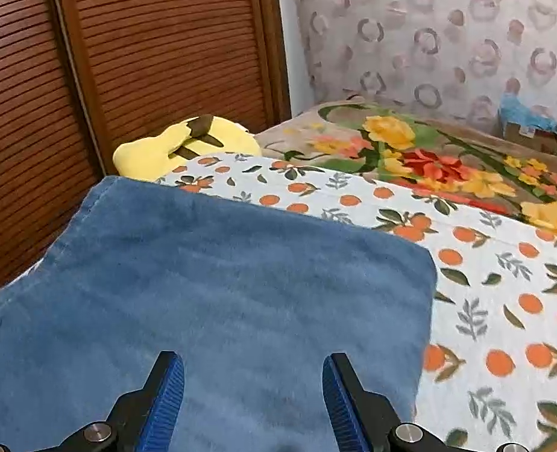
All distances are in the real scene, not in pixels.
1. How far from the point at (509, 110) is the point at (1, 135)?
~2013 millimeters
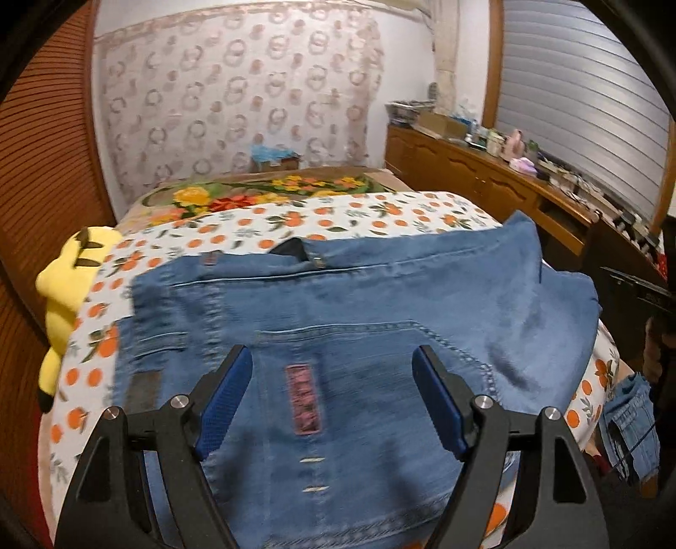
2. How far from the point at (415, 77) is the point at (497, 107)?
~821 millimeters
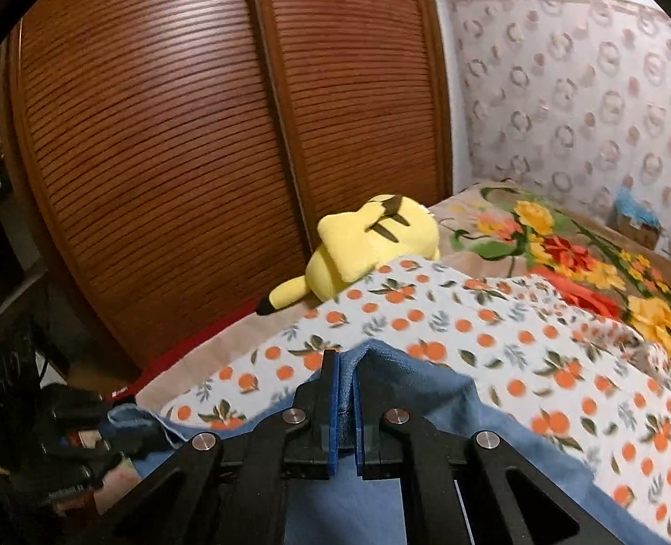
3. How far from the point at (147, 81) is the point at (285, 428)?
~730 millimeters
